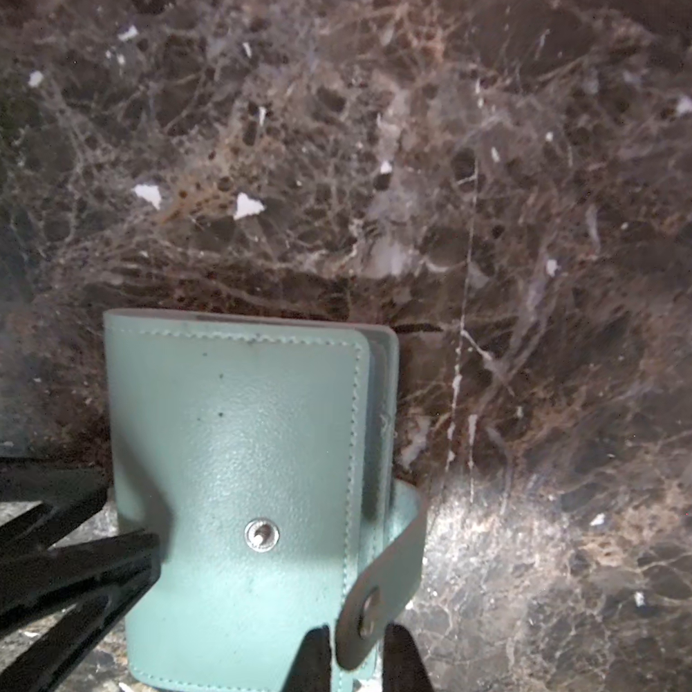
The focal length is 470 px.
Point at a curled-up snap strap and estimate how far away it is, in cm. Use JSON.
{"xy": [383, 588], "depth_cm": 10.5}
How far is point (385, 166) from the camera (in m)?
0.122
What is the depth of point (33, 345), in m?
0.143
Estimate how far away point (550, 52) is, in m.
0.113
